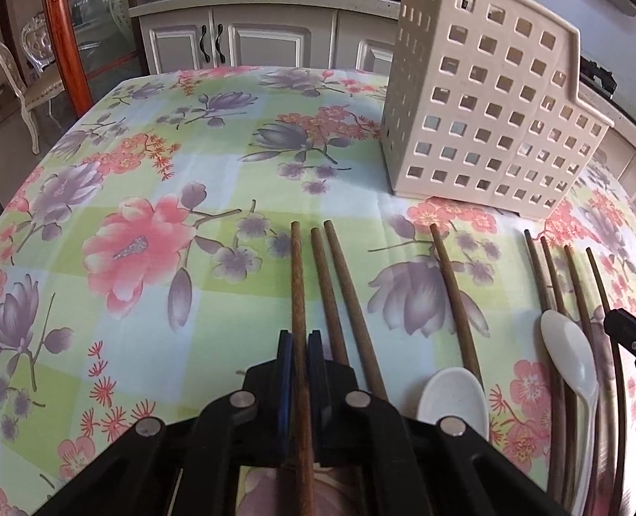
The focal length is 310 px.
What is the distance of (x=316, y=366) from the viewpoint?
92 mm

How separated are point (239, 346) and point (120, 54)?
140.2cm

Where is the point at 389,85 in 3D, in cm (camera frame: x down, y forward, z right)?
(-12.7, 19.6, 5.4)

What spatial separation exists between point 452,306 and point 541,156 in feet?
0.397

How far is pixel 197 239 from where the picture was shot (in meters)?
0.164

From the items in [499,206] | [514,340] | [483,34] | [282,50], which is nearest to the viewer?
[483,34]

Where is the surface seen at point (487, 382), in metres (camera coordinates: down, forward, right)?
(0.061, 0.127, 0.085)

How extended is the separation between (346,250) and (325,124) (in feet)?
0.456

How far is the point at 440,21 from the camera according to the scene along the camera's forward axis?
0.330 ft

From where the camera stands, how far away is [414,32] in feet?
0.440

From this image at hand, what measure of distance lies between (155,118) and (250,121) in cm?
10.3

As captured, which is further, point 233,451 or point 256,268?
point 256,268

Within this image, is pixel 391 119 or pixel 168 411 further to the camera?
pixel 391 119

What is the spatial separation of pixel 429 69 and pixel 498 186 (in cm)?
9.9

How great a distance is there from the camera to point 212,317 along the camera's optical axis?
0.137 metres

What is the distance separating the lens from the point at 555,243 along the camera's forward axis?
0.193m

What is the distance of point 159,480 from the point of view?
4.8 cm

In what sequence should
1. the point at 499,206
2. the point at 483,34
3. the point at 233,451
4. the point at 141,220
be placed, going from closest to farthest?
the point at 233,451 → the point at 483,34 → the point at 141,220 → the point at 499,206

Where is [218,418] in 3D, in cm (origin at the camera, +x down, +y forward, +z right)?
(3.9, 6.4, -2.4)

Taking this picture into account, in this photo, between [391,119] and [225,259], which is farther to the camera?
[391,119]

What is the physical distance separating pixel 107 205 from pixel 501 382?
267mm

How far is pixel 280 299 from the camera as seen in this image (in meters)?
0.146

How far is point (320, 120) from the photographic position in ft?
0.831
